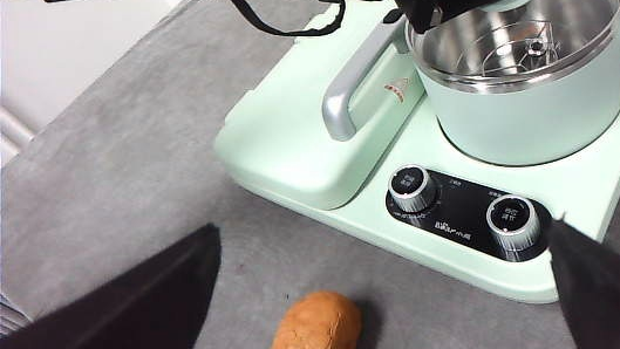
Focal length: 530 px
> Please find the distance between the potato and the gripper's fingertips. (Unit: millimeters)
Approximately 293 millimetres
